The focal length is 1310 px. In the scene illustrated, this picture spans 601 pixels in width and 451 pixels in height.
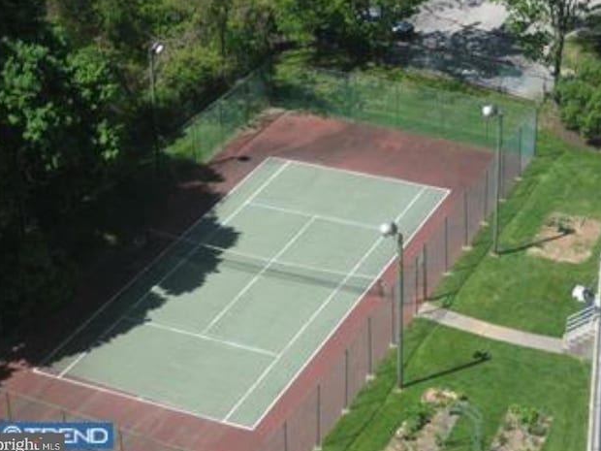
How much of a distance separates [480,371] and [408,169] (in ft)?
54.3

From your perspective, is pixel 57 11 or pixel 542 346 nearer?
pixel 542 346

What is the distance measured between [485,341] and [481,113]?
17926 mm

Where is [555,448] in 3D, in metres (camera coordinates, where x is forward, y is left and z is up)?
(45.04, -8.81, -7.69)

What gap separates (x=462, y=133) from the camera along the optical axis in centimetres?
6563

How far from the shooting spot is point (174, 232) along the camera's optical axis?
192 ft

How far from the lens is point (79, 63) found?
51179 millimetres

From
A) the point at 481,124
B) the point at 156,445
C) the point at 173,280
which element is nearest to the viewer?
the point at 156,445

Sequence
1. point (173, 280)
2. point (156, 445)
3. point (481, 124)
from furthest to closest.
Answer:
point (481, 124) > point (173, 280) > point (156, 445)

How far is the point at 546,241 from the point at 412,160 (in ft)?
31.5

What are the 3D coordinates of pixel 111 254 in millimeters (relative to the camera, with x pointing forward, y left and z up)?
(57151, 8252, -1273)

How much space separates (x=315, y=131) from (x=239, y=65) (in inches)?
247

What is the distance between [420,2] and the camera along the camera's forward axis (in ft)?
231

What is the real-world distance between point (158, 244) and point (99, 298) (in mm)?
4545

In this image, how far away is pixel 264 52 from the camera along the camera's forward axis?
72.1 meters

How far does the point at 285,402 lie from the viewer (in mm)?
48002

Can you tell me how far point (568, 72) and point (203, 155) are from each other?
2075cm

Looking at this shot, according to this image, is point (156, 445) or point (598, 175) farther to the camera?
point (598, 175)

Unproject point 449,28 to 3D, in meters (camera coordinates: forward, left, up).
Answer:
(78.31, -8.92, 11.80)

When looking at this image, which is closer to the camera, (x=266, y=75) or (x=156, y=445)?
(x=156, y=445)

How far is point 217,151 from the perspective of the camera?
214ft

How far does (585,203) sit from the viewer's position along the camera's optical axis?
59.7 metres

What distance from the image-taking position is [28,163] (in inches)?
1963
